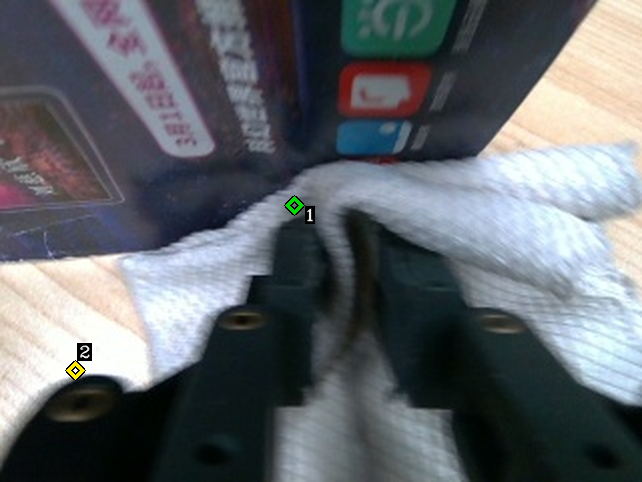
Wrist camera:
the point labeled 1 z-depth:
3.9 inches
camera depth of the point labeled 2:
4.5 inches
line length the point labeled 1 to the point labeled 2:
2.9 inches
